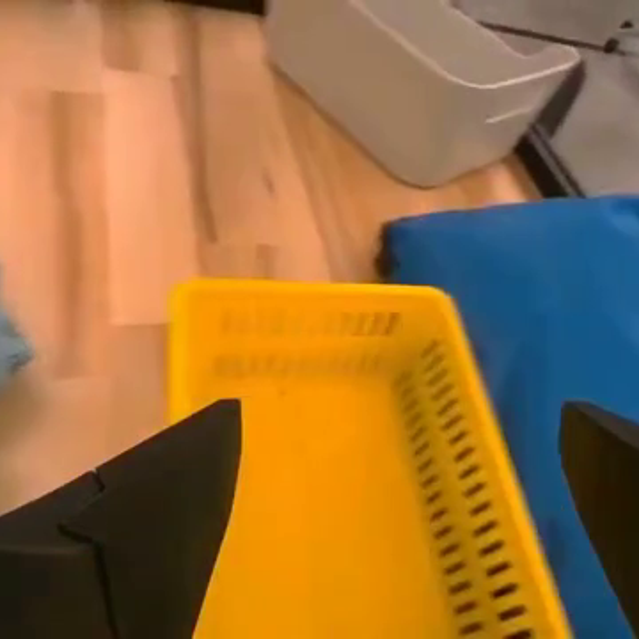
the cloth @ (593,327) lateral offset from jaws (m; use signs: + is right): 0.089
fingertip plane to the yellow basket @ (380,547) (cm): 8.5
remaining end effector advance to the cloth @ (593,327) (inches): 5.1
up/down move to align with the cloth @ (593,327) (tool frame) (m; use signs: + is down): 0.031
